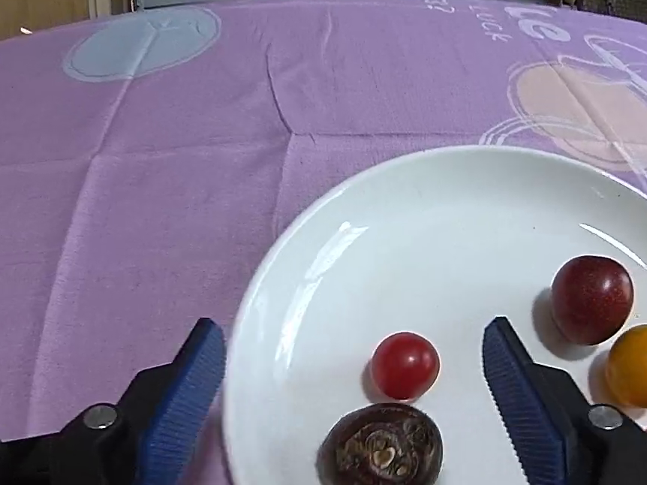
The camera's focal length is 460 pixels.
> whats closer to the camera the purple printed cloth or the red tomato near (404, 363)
the red tomato
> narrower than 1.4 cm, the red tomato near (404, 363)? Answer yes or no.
no
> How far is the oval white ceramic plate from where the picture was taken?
approx. 23 cm
